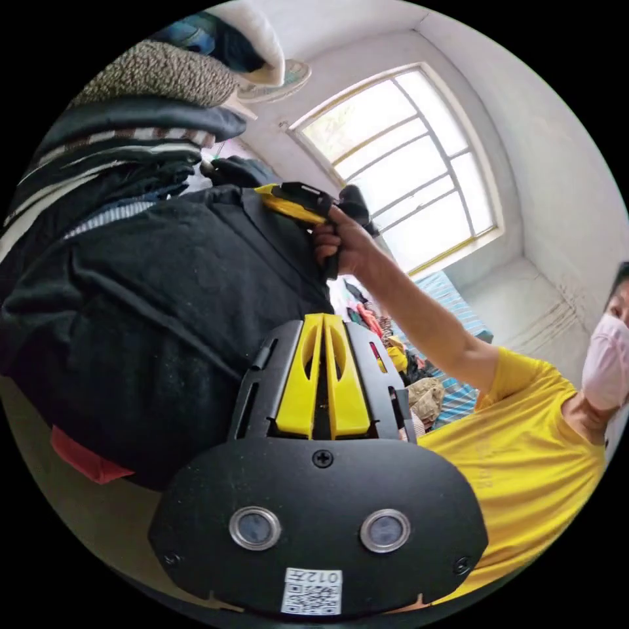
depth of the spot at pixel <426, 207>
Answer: 181.0 cm
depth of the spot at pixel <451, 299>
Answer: 158.3 cm
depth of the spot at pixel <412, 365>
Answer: 118.3 cm
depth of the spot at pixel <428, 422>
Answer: 100.2 cm
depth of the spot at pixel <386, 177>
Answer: 165.4 cm
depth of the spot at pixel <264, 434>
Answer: 5.7 cm
